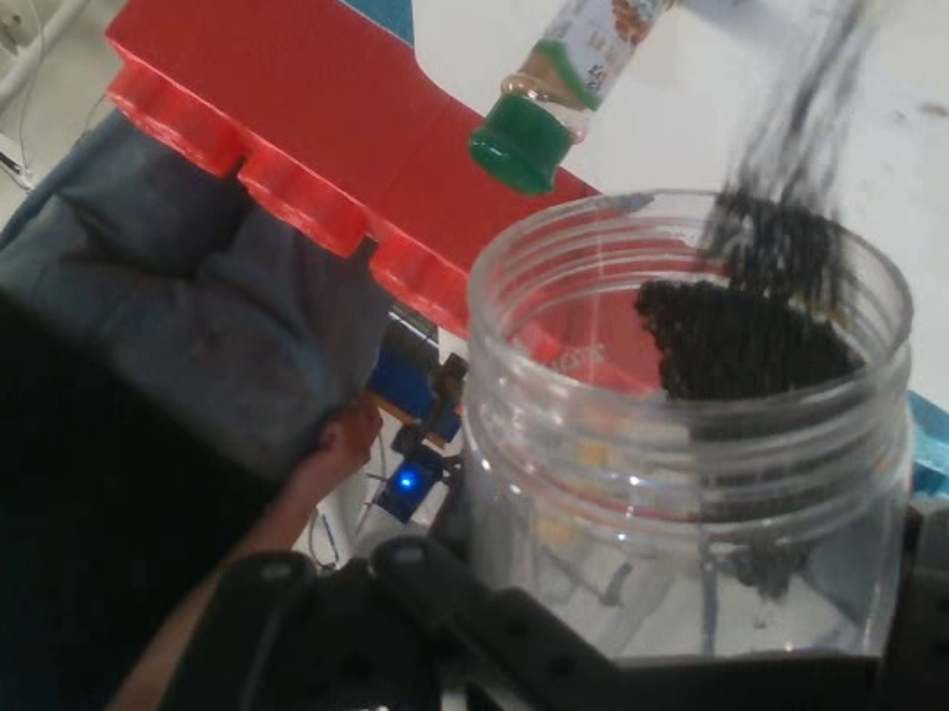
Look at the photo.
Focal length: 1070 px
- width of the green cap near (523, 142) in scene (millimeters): 31
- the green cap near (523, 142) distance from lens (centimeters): 38.7
